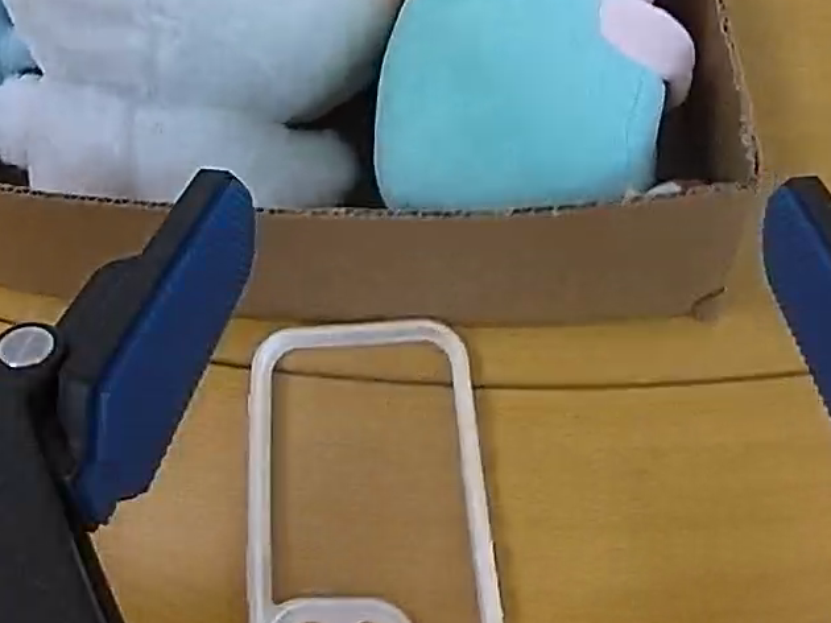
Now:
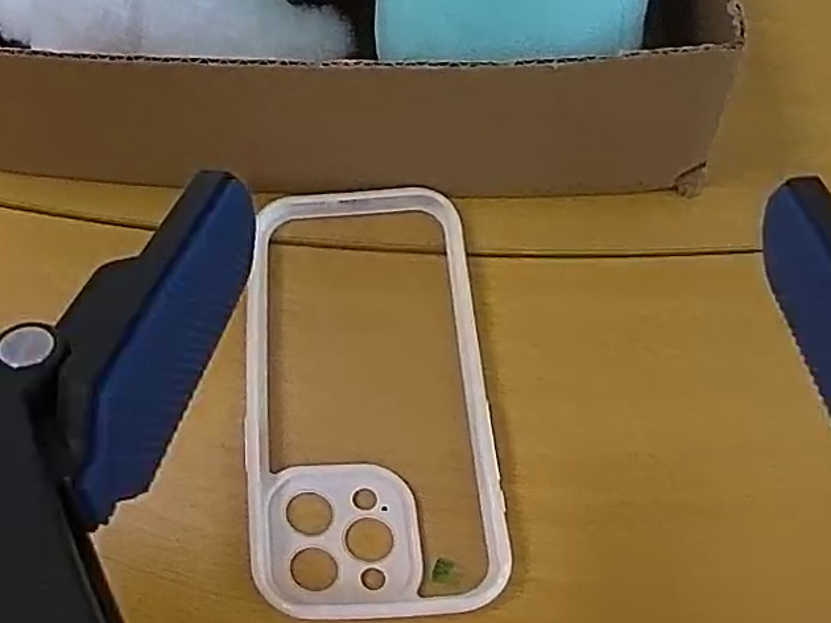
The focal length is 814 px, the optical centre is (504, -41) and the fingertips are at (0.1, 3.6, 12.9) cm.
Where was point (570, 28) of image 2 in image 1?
[575, 161]
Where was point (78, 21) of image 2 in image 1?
[70, 153]
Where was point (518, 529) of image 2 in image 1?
out of view
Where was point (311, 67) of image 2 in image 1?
[300, 217]
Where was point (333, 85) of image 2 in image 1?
[327, 230]
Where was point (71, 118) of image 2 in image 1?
[67, 250]
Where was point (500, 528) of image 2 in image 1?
out of view
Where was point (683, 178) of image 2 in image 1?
[699, 304]
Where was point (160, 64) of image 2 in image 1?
[146, 209]
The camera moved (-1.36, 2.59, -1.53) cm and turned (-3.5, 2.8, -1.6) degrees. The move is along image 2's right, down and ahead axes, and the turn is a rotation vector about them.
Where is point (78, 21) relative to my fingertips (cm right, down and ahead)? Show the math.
Match in image 1: (70, 153)
Lens distortion: too large to triangulate
Depth: about 26.4 cm
Right of the camera: about -15.4 cm
Down from the camera: about 2.3 cm
Offset = (right, down, depth) - fingertips = (-15.4, 2.3, 26.4) - (0.1, 3.6, 12.9) = (-15.5, -1.3, 13.5) cm
Is that point where the fingertips would close? no
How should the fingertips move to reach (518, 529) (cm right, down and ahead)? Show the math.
Match in image 1: out of view, so can't triangulate
Depth: about 20.0 cm
Right of the camera: about 0.4 cm
Down from the camera: about 17.1 cm
Offset = (right, down, depth) - fingertips = (0.4, 17.1, 20.0) - (0.1, 3.6, 12.9) = (0.3, 13.5, 7.1) cm
Is that point where the fingertips would close? no
